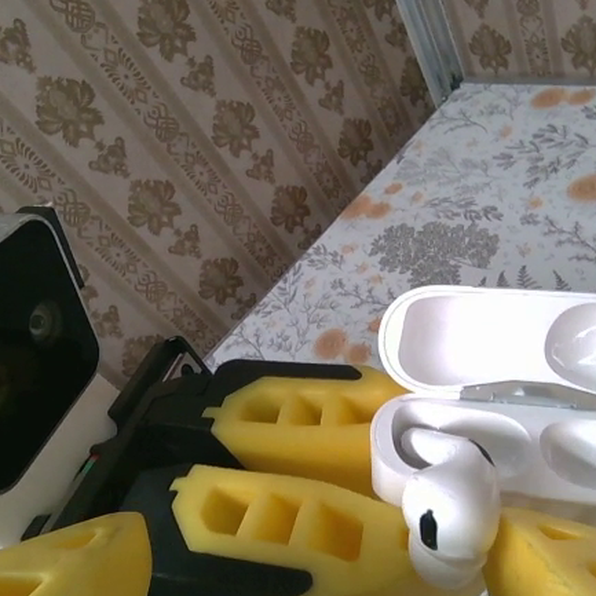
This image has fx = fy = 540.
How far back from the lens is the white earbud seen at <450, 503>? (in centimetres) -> 7.9cm
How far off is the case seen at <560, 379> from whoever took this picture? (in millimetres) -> 99mm
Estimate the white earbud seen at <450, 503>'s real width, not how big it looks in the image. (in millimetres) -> 15mm
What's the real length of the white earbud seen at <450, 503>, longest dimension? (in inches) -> 1.0in
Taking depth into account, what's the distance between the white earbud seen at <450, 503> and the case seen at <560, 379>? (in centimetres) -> 3.6cm
